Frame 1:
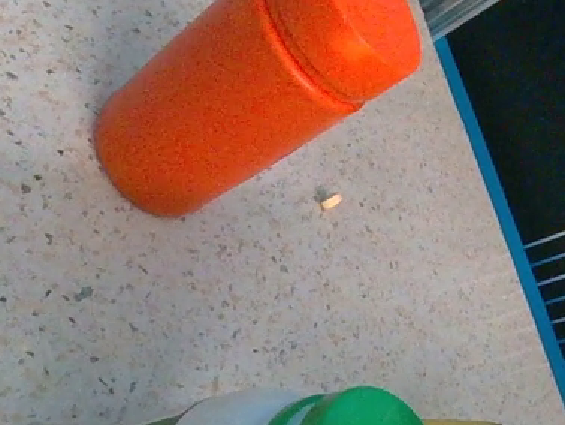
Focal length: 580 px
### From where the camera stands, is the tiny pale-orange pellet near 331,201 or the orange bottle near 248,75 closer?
The orange bottle.

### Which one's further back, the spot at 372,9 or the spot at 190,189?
The spot at 190,189.

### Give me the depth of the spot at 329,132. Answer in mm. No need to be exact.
345 millimetres.

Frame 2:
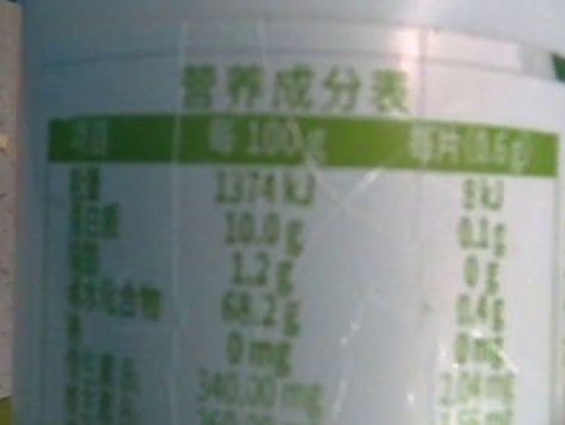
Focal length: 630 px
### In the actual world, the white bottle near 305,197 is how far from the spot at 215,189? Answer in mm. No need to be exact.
7 millimetres.

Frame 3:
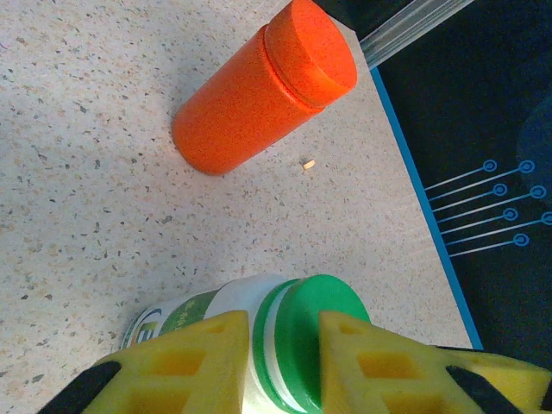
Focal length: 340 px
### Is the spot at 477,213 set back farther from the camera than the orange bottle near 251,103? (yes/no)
Yes.

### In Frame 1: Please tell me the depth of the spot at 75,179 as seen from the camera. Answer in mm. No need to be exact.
205 millimetres.

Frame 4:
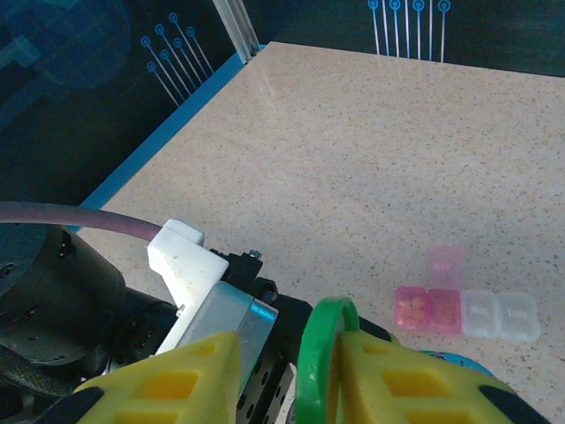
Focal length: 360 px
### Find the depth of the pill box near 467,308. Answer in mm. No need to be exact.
315 millimetres.

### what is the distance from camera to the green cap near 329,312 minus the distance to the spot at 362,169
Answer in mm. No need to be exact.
-400 millimetres.

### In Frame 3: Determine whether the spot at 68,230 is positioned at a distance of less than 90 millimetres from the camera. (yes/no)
No.

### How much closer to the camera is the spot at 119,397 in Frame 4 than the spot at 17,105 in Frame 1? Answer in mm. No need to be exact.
140 millimetres.

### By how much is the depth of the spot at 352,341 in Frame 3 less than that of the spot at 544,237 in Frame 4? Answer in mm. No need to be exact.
278 millimetres.

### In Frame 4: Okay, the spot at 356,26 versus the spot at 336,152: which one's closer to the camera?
The spot at 336,152.

